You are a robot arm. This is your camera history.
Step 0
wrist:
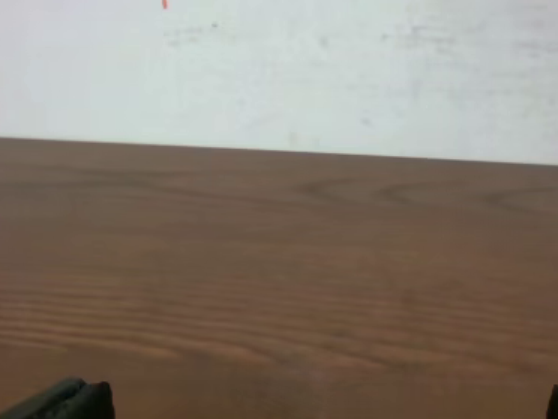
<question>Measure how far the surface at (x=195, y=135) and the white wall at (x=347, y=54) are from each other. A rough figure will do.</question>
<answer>213 mm</answer>
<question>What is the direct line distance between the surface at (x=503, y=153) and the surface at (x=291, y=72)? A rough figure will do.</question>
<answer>280 mm</answer>
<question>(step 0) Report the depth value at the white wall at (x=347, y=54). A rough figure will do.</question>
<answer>561 mm</answer>
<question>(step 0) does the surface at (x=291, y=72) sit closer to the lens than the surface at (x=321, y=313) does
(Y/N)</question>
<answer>N</answer>
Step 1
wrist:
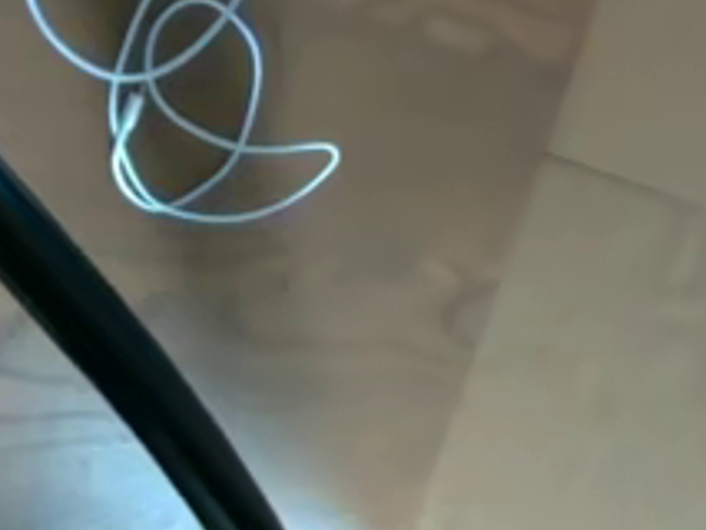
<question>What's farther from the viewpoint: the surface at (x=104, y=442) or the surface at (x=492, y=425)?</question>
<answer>the surface at (x=492, y=425)</answer>
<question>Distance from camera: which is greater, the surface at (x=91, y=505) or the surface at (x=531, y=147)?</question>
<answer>the surface at (x=531, y=147)</answer>
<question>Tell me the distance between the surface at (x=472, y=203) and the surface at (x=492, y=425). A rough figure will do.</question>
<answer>223 mm</answer>
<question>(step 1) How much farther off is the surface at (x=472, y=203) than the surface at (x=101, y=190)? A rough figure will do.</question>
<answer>352 mm</answer>
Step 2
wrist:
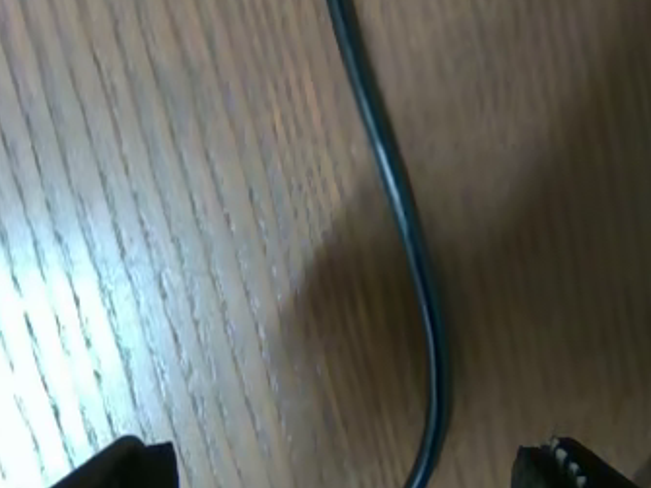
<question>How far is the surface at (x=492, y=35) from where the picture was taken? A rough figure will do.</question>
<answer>139 mm</answer>
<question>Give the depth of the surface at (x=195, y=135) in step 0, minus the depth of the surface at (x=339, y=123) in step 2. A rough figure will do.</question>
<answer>495 mm</answer>
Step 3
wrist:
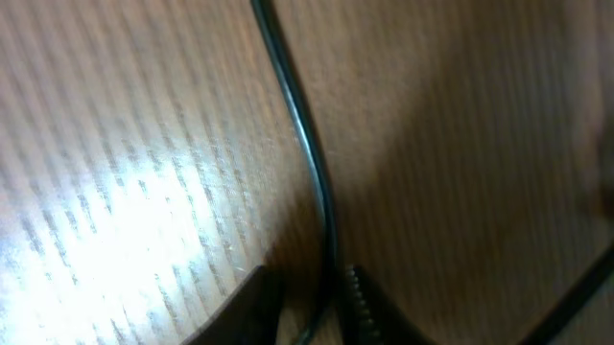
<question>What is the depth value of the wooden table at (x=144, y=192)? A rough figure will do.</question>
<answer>92 mm</answer>
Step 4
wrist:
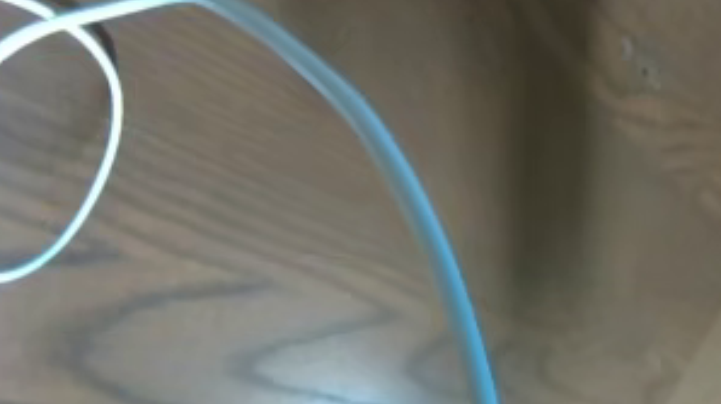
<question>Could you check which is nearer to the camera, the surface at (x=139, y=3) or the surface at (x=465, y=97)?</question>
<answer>the surface at (x=139, y=3)</answer>
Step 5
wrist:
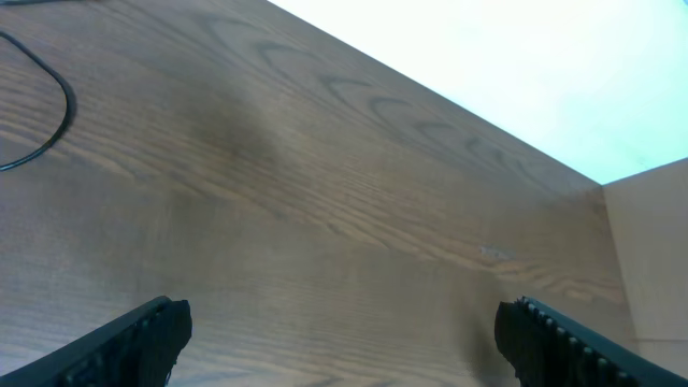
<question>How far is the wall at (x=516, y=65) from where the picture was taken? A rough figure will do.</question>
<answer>632 mm</answer>
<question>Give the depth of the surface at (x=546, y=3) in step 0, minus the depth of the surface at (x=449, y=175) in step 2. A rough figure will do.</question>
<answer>365 mm</answer>
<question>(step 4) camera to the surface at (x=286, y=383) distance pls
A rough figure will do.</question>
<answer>446 mm</answer>
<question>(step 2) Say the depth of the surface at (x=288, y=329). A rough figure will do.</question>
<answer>142 mm</answer>
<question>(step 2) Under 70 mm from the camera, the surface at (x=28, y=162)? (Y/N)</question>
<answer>N</answer>
